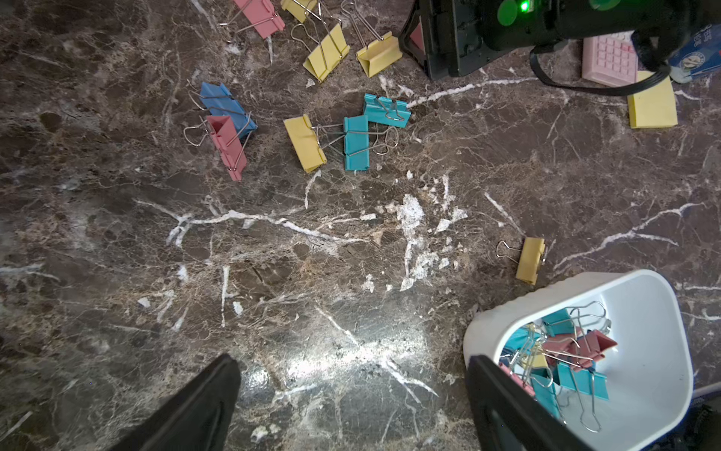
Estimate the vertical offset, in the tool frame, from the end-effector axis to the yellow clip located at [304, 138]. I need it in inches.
The TCP, moving up or down in the tool frame to center on the yellow clip located at [304, 138], needs to go 2 in up.
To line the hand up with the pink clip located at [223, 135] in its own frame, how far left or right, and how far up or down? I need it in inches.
To center the pink clip located at [223, 135] on the tool axis, the gripper moves 4 in left and 2 in up.
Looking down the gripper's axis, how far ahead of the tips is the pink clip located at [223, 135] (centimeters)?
16 cm along the approach axis.
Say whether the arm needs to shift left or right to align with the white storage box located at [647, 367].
Right, I think.
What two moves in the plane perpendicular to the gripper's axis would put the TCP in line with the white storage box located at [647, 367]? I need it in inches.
To line the gripper up with the white storage box located at [647, 367] in its own frame, it should move 14 in right and 8 in down.
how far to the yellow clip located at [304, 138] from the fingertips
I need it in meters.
0.21 m in a straight line.
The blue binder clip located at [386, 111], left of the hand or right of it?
For the blue binder clip located at [386, 111], it's right.
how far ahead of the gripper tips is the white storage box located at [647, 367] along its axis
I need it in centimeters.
14 cm ahead.
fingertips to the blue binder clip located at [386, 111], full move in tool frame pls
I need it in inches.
In the end effector's own frame, reaching the blue binder clip located at [386, 111] takes a move of 1 in right, 3 in up and 9 in forward.
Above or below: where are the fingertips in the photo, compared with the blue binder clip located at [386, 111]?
In the photo, the fingertips are below the blue binder clip located at [386, 111].
